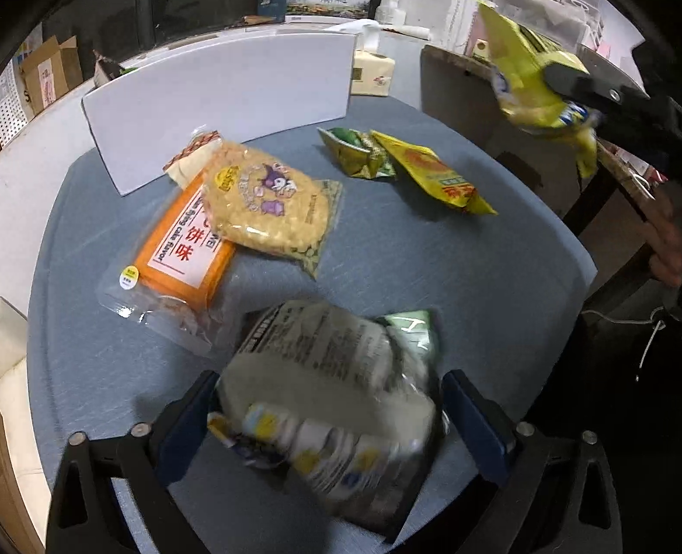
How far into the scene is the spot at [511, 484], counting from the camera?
4.0cm
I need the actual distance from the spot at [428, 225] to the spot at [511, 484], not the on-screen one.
18.9cm
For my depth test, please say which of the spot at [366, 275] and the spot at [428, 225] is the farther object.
The spot at [428, 225]
